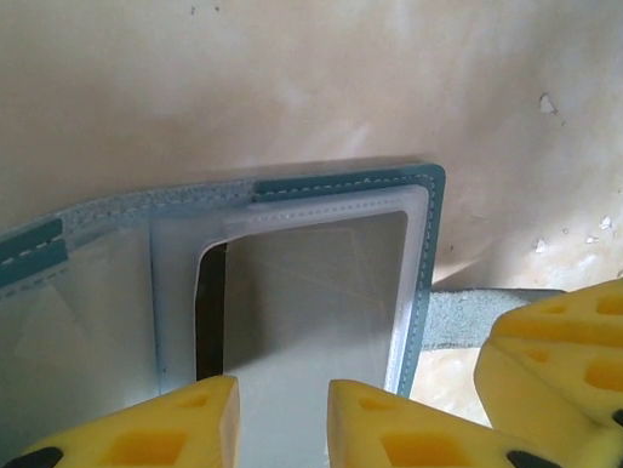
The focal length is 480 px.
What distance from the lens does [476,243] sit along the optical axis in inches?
6.25

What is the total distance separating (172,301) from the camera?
0.096 meters

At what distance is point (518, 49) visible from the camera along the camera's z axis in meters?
0.138

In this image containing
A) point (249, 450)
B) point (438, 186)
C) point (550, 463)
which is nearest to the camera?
point (550, 463)

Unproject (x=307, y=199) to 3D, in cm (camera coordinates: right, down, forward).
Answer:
(-0.1, -0.8, 10.9)

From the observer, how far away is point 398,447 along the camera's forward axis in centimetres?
7.2

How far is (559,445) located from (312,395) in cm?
5.5

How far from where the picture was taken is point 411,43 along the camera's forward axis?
115mm

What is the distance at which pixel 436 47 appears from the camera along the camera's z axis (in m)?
0.120

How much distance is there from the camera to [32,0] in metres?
0.069

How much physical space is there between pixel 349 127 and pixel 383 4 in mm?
28

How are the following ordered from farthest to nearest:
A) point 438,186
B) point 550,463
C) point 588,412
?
1. point 438,186
2. point 588,412
3. point 550,463

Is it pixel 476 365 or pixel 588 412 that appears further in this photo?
pixel 476 365

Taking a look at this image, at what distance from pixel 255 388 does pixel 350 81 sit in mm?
74

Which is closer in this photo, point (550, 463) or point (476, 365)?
point (550, 463)

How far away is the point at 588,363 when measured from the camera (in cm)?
10.0

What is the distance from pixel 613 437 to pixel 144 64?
102 millimetres

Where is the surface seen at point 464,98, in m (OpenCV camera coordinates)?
(0.042, -0.037, 0.132)

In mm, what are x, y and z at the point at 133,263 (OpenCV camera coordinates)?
(-34, 6, 90)

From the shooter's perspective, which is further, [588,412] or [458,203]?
[458,203]

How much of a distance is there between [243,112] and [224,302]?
40 millimetres

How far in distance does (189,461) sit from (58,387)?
43 mm

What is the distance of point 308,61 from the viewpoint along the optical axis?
100mm
